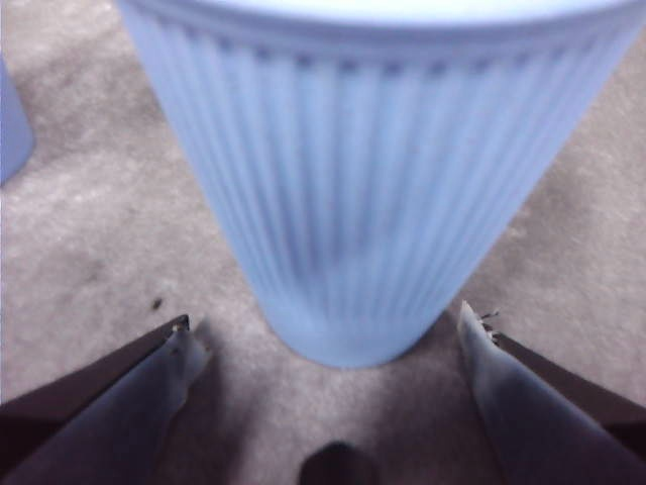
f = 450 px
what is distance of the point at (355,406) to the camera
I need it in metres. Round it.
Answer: 0.12
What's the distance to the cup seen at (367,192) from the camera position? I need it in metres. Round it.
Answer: 0.06
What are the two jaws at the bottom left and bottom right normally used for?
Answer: They are used for gripping and picking things up.
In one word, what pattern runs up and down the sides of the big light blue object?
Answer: Ridges
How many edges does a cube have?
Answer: Twelve edges
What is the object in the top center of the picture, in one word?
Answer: Cup
